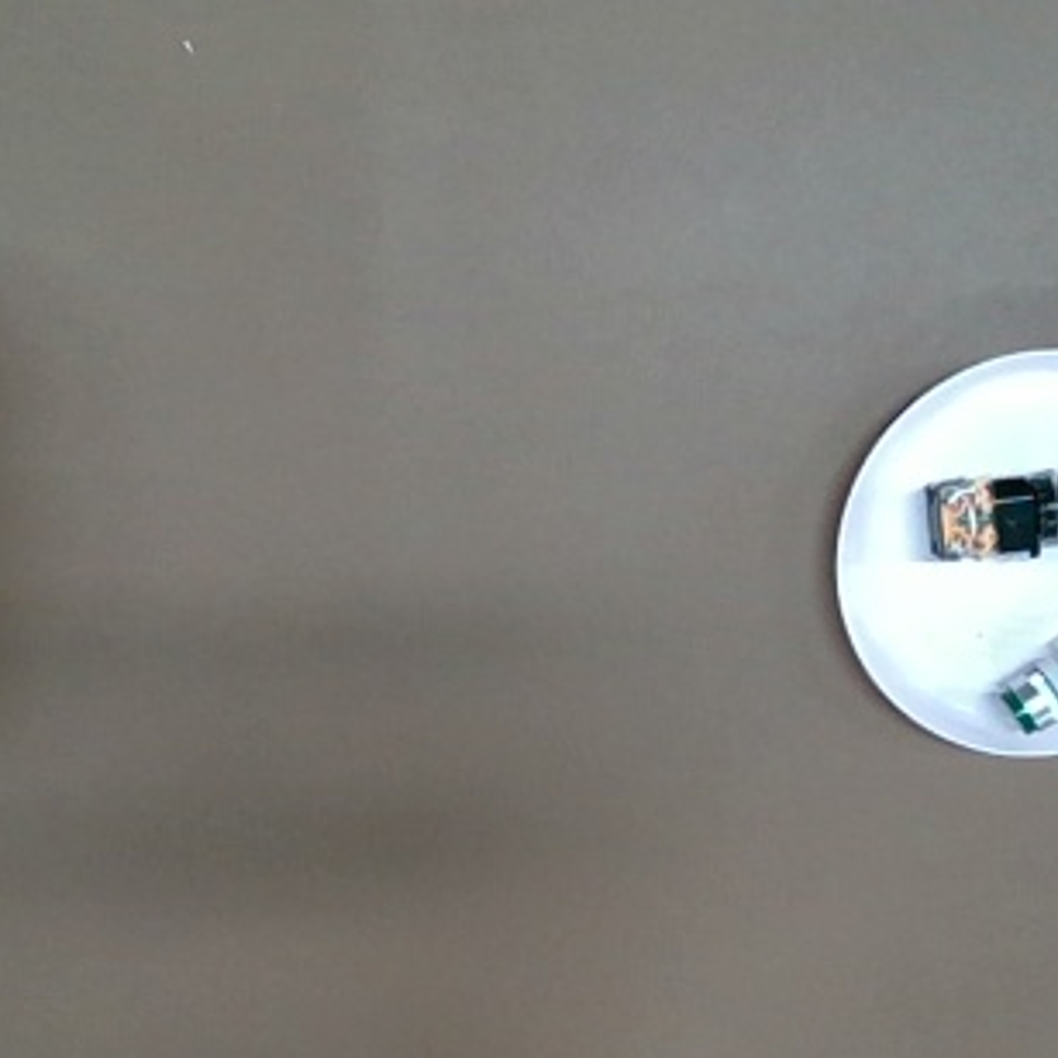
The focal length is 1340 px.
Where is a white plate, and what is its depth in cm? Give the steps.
Pixel: (942, 632)
Endpoints: (1044, 353), (1044, 753)
Size in the image = 753 - 353 = 400 px
True size ≈ 18.0 cm
Distance from the camera = focal length × true size / size in the image = 1340 × 18.0 / 400 = 60.3 cm
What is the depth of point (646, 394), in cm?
60.8
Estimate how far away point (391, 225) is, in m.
0.597
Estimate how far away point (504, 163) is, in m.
0.589
